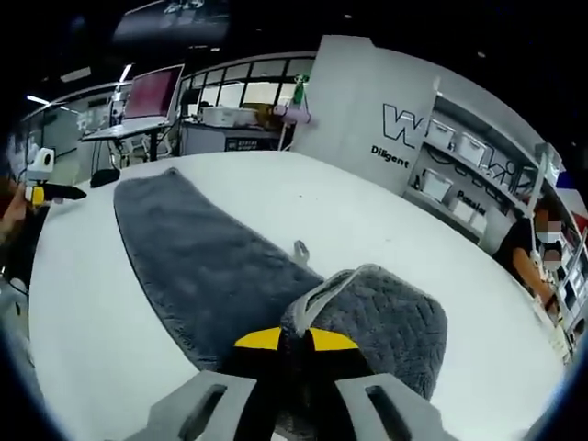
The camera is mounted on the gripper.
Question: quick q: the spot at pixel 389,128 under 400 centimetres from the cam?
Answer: yes

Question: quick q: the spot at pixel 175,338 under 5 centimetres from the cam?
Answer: no

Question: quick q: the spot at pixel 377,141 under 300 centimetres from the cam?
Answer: yes

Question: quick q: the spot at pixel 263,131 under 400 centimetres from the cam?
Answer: yes

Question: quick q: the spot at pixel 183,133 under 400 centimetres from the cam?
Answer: yes

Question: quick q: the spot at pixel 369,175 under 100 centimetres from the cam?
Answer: no

